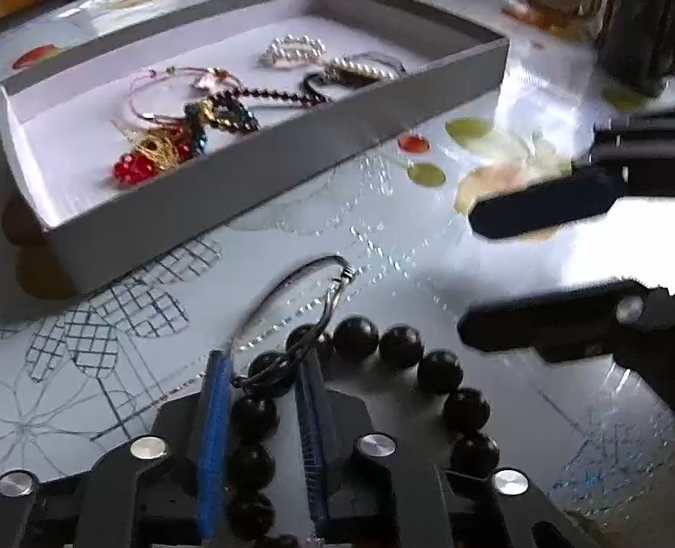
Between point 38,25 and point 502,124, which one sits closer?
point 502,124

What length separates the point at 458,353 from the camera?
0.145 m

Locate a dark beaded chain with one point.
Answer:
[285,96]

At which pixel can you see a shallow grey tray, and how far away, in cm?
[265, 170], 17.2 cm

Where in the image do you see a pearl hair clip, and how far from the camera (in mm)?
(297, 52), 271 mm

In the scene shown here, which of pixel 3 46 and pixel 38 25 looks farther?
pixel 38 25

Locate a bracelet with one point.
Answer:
[338, 349]

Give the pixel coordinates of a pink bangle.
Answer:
[150, 98]

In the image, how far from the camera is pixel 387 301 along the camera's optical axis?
0.158m

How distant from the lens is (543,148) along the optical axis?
22.7 centimetres

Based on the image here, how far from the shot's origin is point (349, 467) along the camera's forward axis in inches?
3.08

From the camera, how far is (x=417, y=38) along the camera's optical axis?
30.4 centimetres

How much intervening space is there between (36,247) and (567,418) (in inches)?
8.92

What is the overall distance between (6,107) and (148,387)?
21.3 centimetres

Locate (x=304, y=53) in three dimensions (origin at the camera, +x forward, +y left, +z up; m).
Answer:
(0.276, 0.018, 0.152)

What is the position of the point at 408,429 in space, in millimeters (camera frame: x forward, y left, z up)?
(128, -23, -47)

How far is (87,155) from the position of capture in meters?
0.205

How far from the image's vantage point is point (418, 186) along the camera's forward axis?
0.199 m

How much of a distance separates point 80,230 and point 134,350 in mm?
46

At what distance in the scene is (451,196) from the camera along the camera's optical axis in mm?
196

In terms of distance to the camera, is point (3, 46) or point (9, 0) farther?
point (9, 0)

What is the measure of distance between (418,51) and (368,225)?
0.192 meters
